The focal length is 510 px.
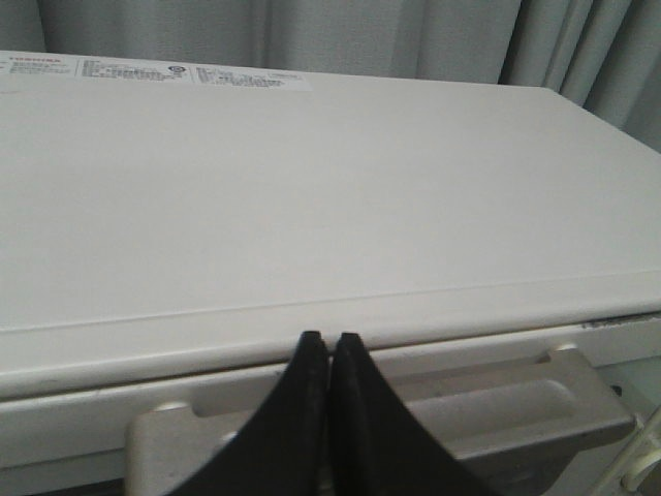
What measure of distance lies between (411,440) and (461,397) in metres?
0.066

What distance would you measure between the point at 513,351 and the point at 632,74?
19.52 inches

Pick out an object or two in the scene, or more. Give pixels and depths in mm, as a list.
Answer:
- door handle (497, 397): 137 mm

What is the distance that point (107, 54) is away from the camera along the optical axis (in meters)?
0.366

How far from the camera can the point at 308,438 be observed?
0.073m

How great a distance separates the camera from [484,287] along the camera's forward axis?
15.6 centimetres

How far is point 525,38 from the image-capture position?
46.9cm

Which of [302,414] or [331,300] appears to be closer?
[302,414]

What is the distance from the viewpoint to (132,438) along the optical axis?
112mm

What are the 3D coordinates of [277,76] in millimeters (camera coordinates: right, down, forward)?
(-30, -85, 288)

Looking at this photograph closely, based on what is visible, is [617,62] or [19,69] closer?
[19,69]

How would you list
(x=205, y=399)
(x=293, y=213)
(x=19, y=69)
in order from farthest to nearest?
1. (x=19, y=69)
2. (x=293, y=213)
3. (x=205, y=399)

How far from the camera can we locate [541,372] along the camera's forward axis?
0.484ft

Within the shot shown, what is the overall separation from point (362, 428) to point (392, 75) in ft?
1.228

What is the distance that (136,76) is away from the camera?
0.250 meters

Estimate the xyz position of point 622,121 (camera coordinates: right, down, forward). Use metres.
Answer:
(0.317, -0.115, 0.560)

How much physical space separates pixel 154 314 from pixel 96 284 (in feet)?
0.063

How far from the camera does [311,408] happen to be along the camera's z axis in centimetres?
8.2
